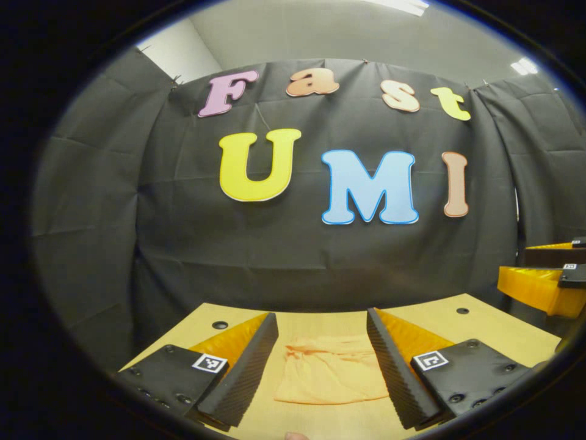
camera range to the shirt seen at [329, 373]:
308 mm.
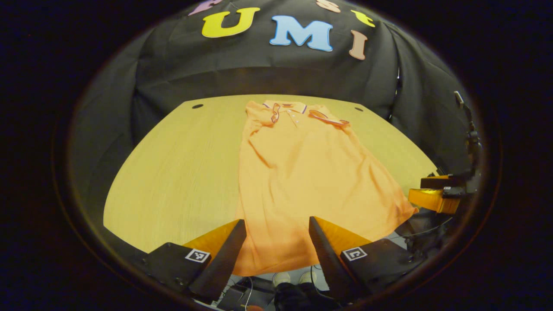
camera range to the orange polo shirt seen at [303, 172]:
261 mm.
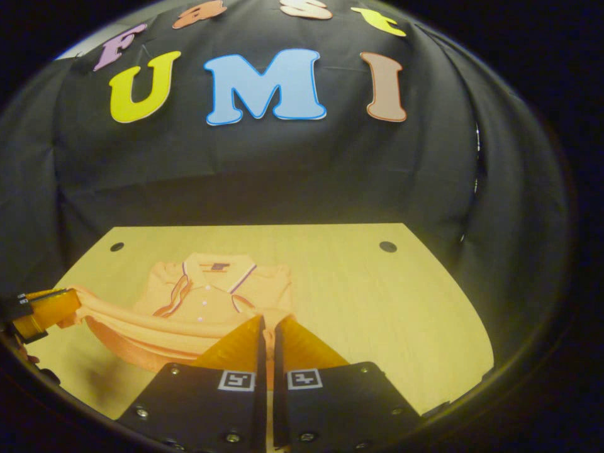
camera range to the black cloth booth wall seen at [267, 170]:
561 mm.
